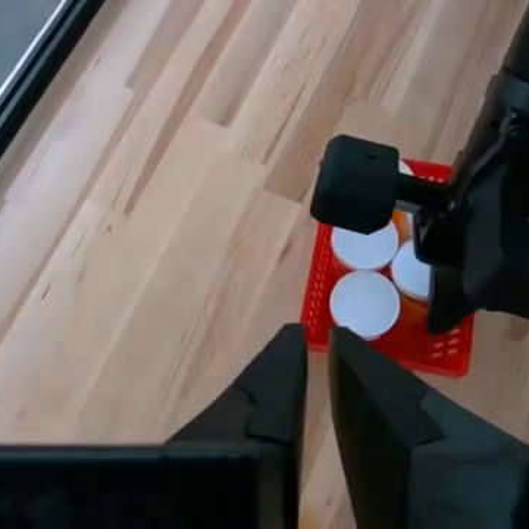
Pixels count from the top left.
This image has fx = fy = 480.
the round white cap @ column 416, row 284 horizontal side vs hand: right
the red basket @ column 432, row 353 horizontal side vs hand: right
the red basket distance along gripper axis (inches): 7.0
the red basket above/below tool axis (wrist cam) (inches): 4.1 down
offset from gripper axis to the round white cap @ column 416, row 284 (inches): 3.1 right, then 2.4 down
